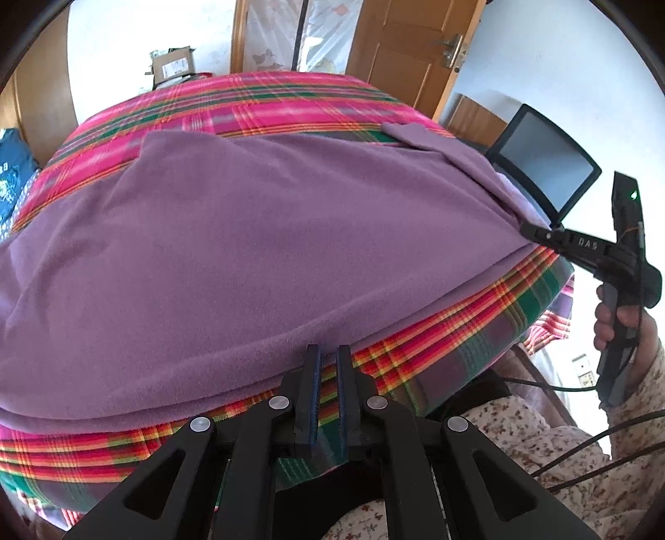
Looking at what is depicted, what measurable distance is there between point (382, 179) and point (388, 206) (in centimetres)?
3.2

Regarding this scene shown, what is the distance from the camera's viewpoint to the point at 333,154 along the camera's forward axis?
0.640 ft

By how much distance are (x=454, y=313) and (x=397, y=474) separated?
128 mm

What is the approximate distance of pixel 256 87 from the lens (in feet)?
1.15

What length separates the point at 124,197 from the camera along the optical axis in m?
0.13

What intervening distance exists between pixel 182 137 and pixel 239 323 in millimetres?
152

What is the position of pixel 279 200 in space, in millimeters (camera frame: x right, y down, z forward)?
(-35, -57, 161)

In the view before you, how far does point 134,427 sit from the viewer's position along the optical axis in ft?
0.27

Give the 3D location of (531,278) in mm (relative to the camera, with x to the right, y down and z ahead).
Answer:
(195, -7, 193)

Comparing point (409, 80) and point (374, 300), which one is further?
point (409, 80)

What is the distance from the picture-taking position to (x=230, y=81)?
0.37 m

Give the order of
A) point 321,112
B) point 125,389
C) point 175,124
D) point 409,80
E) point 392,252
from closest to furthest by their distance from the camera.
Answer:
point 125,389 < point 392,252 < point 175,124 < point 321,112 < point 409,80

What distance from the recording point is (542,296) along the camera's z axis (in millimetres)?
185

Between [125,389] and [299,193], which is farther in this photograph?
[299,193]

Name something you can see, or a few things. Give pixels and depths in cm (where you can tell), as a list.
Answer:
- cardboard box (173, 67)
- purple fleece garment (258, 233): 14.7 cm
- wooden door (407, 54)
- pink plaid bedspread (266, 100): 31.0 cm

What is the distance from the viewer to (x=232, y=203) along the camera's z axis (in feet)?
0.49

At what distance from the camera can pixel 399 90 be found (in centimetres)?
113.1

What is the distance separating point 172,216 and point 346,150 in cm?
14.7
